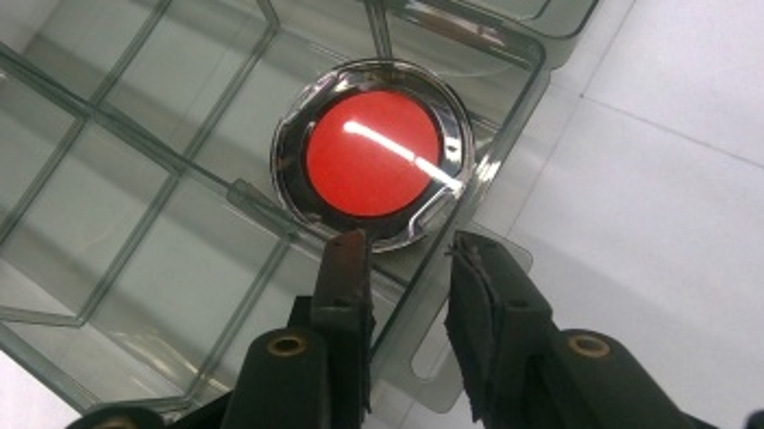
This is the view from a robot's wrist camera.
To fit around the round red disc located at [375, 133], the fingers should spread 0.037 meters.
